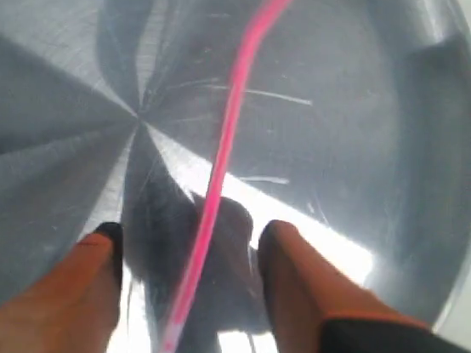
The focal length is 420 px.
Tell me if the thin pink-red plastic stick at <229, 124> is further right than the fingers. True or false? True
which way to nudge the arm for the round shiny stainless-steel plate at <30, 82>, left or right Easy: left.
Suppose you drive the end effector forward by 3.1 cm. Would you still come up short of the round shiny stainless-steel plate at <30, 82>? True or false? True
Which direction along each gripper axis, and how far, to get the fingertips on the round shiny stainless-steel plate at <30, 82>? Go 6.1 cm left, 3.8 cm up and 5.3 cm forward.
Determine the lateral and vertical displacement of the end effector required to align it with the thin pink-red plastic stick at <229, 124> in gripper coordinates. To center the thin pink-red plastic stick at <229, 124> on the tool axis, the gripper moves 1.4 cm right and 2.1 cm up.
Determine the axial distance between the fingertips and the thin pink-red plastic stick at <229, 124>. The thin pink-red plastic stick at <229, 124>: 5.4 cm.
